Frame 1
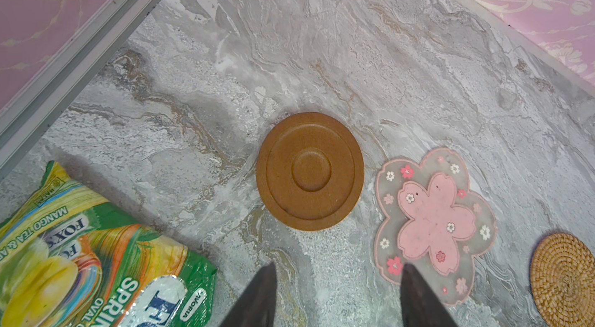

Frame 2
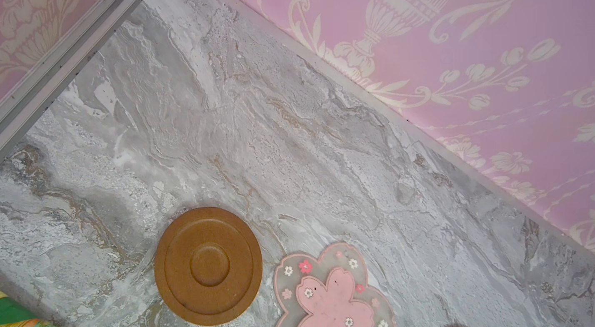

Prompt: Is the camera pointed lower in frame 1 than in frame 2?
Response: yes

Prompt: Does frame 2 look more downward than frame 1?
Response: no

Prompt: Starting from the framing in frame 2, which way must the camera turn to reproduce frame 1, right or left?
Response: left

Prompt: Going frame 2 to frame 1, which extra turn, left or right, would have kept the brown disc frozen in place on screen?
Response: right

